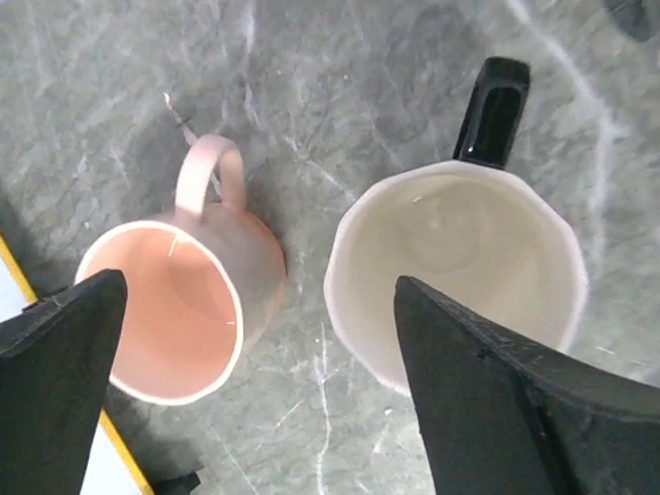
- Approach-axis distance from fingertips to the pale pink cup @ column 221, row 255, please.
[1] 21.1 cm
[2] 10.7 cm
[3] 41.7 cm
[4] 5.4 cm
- [4]
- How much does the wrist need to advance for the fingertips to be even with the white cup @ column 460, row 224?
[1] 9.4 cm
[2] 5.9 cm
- [1]
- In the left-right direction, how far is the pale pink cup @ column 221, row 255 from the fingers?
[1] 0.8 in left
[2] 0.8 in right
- [1]
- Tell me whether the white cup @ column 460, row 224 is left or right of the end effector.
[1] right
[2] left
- [1]
